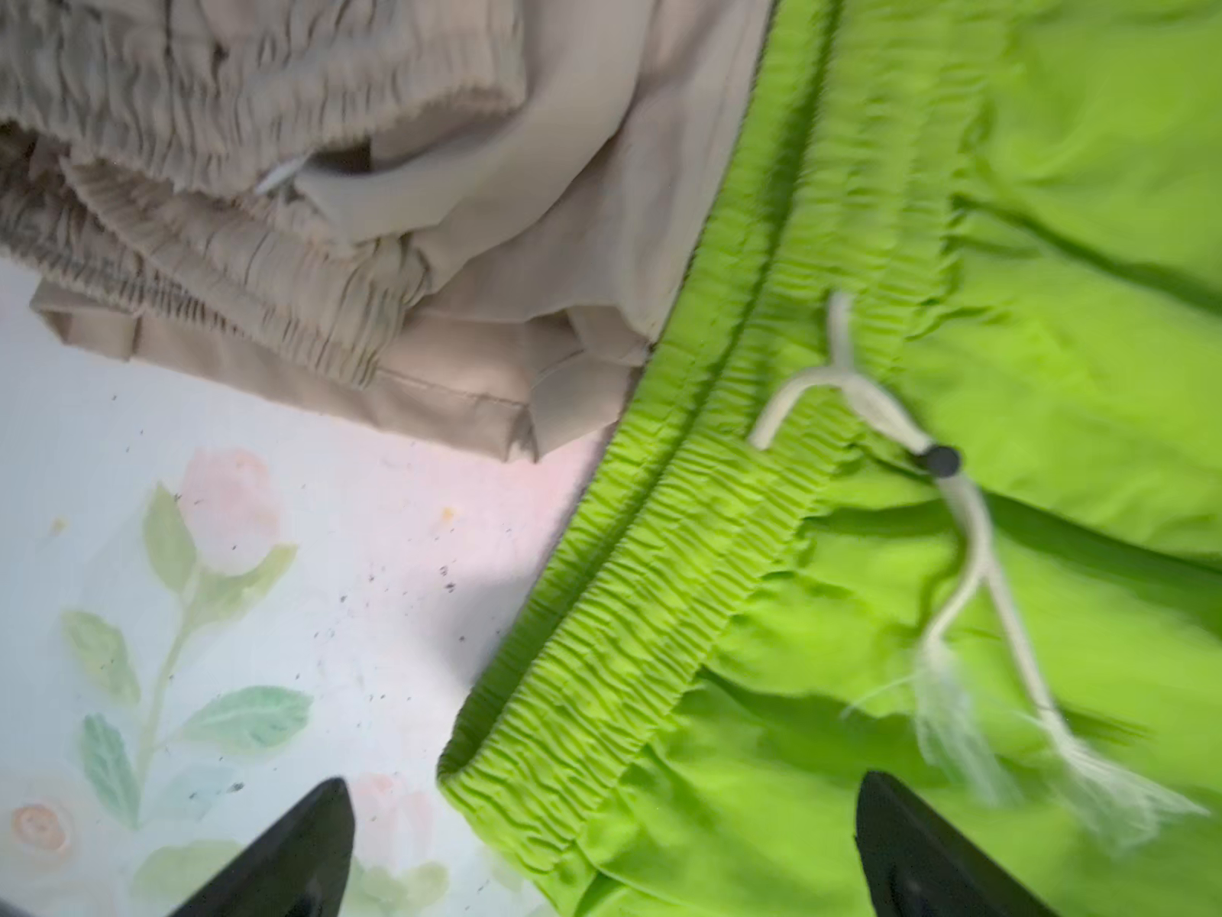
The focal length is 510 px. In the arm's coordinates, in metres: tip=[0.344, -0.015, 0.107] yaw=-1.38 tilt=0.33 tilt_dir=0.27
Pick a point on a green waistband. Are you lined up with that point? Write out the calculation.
Green waistband: at (832, 212)
Spot straight below the gripper: (604, 624)
Gap right in the picture ≈ 0.068 m
Gap up in the picture ≈ 0.122 m
Picture right, in the arm's axes = (cos(yaw), sin(yaw)) = (cos(-1.38), sin(-1.38)) = (0.190, -0.982)
Picture up, in the arm's axes = (-sin(yaw), cos(yaw)) = (0.982, 0.190)
Move = gap right × picture right + gap up × picture up = 0.068 × (0.190, -0.982) + 0.122 × (0.982, 0.190) = (0.133, -0.044) m
Goal = tip + move = (0.344, -0.015) + (0.133, -0.044) = (0.477, -0.059) m
Distance to move = √(0.133² + (-0.044)²) = 0.140 m
Lined up (within 0.02 m)? 0.140 ≥ 0.02, so no
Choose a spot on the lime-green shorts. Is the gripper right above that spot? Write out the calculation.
Lime-green shorts: at (1067, 183)
Spot straight below the gripper: (604, 624)
Gap right in the picture ≈ 0.139 m
Gap up in the picture ≈ 0.130 m
Picture right, in the arm's axes = (cos(yaw), sin(yaw)) = (cos(-1.38), sin(-1.38)) = (0.190, -0.982)
Picture up, in the arm's axes = (-sin(yaw), cos(yaw)) = (0.982, 0.190)
Move = gap right × picture right + gap up × picture up = 0.139 × (0.190, -0.982) + 0.130 × (0.982, 0.190) = (0.154, -0.112) m
Goal = tip + move = (0.344, -0.015) + (0.154, -0.112) = (0.498, -0.127) m
Distance to move = √(0.154² + (-0.112)²) = 0.190 m
Lined up (within 0.02 m)? 0.190 ≥ 0.02, so no
